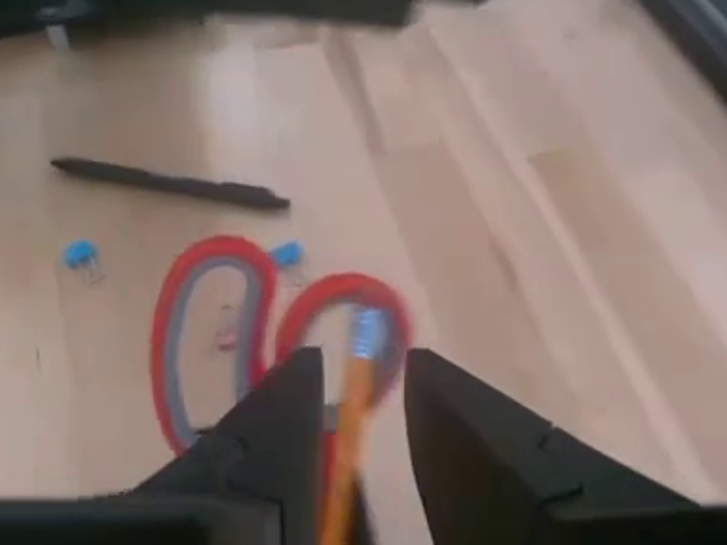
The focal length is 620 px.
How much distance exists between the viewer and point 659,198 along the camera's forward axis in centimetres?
38.4

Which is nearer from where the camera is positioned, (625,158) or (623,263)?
(623,263)

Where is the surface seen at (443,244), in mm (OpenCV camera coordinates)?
(43, -16, 354)

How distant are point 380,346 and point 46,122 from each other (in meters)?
0.311

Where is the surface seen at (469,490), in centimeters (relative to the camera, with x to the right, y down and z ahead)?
(1.3, 2.6, 7.6)

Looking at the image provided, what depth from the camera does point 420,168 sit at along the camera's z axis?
38.1cm

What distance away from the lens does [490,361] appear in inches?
12.55

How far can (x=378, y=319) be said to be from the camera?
0.545 ft

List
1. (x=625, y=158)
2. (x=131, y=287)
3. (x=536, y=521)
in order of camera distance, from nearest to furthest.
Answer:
(x=536, y=521), (x=131, y=287), (x=625, y=158)

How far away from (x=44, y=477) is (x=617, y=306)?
299mm

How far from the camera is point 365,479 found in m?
0.282

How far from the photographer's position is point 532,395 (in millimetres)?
312

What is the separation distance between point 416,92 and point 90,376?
0.881 feet

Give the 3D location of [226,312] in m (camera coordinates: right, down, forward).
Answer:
(-0.072, 0.021, 0.320)

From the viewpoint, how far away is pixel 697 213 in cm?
38.0

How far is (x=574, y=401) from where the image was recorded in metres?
0.312

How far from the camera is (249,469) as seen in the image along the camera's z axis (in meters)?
0.064

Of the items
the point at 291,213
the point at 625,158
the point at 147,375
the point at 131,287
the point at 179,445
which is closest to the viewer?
the point at 179,445

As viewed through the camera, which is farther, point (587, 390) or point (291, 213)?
point (291, 213)

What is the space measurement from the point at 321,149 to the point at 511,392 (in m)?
0.181

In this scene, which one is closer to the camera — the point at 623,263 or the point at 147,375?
the point at 147,375

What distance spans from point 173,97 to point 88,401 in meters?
0.206

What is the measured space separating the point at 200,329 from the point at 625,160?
0.276 metres
